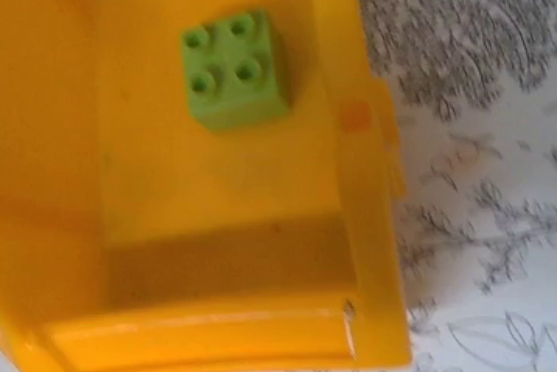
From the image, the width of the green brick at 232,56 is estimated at 3.2 centimeters.
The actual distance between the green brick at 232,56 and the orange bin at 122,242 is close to 7.9 centimeters.
